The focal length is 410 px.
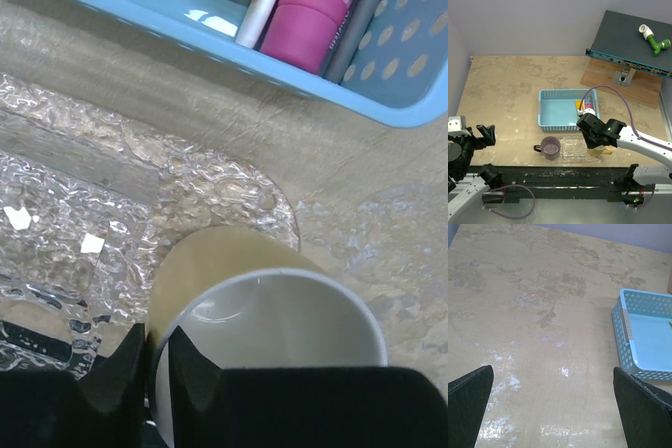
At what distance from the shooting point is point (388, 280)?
25.7 centimetres

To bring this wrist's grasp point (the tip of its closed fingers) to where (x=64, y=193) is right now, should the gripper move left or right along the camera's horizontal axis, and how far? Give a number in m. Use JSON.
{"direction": "left", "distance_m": 0.030}

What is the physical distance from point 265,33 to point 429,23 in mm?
70

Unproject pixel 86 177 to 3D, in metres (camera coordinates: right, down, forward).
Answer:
(-0.048, -0.016, 0.136)

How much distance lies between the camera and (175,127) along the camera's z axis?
0.21 metres

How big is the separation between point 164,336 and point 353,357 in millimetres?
72

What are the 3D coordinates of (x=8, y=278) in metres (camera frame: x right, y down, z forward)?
(-0.079, 0.020, 0.138)

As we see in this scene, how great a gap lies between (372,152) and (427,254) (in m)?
0.07

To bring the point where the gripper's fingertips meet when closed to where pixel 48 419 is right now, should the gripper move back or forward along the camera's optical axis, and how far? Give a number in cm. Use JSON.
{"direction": "back", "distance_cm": 11.4}

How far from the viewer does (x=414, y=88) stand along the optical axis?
14.8cm

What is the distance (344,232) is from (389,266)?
0.120 ft

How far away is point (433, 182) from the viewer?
9.56 inches

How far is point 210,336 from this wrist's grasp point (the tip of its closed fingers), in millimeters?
44

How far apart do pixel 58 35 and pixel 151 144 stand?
0.231 feet

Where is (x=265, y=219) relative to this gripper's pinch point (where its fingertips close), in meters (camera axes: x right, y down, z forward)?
(0.046, -0.040, 0.090)

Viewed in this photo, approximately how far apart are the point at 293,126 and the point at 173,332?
0.14 metres

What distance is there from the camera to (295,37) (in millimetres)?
182

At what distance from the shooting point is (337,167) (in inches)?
9.13

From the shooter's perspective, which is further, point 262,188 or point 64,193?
point 262,188

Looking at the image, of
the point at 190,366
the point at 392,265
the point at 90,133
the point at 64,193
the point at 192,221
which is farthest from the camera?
the point at 392,265

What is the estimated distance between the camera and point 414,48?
0.16 meters

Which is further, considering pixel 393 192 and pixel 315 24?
pixel 393 192

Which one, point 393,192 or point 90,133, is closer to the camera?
point 90,133

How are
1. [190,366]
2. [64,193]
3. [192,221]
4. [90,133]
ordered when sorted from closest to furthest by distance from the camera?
1. [190,366]
2. [64,193]
3. [90,133]
4. [192,221]

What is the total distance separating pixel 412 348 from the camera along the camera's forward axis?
274 millimetres

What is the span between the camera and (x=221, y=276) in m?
0.12

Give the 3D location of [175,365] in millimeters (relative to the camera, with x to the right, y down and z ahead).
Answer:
(-12, 34, 97)
